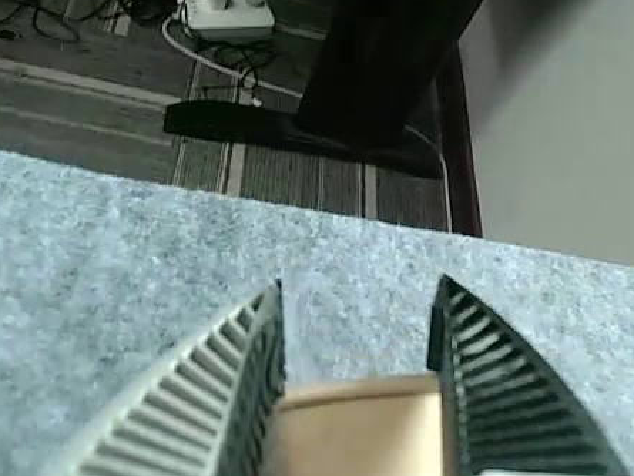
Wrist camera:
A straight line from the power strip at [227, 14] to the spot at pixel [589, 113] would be 655 millimetres long.
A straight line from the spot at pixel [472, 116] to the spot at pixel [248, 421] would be 1180 millimetres long.
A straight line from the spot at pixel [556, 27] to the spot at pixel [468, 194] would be 314 millimetres long.
